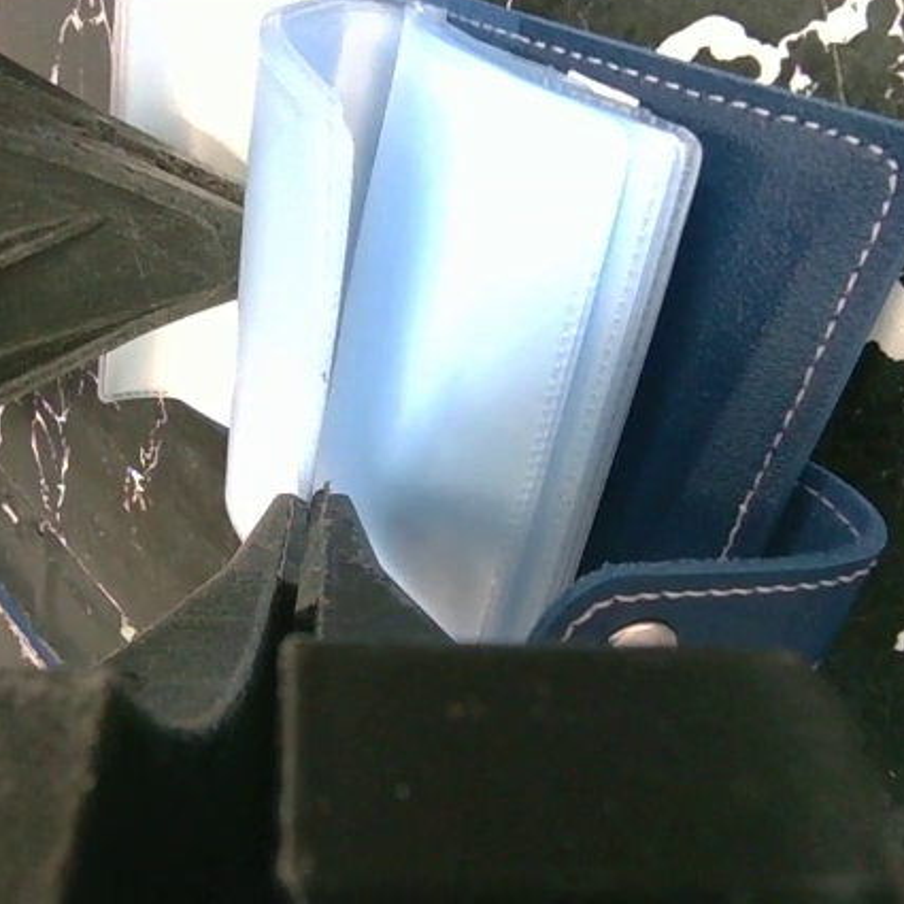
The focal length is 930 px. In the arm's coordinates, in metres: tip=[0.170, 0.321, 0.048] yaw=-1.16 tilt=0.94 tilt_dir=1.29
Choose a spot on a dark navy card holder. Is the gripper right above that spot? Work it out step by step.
Dark navy card holder: at (796, 190)
Going straight down, the gripper lands at: (446, 455)
Error right in the picture ≈ 0.058 m
Error up in the picture ≈ 0.053 m
Picture right, in the arm's axes = (cos(yaw), sin(yaw)) = (cos(-1.16), sin(-1.16)) = (0.399, -0.917)
Picture up, in the arm's axes = (-sin(yaw), cos(yaw)) = (0.917, 0.399)
Move = error right × picture right + error up × picture up = 0.058 × (0.399, -0.917) + 0.053 × (0.917, 0.399) = (0.072, -0.032) m
Target = tip + move = (0.170, 0.321) + (0.072, -0.032) = (0.242, 0.289) m
Distance to move = √(0.072² + (-0.032)²) = 0.079 m
Lined up (within 0.02 m)? 0.079 ≥ 0.02, so no
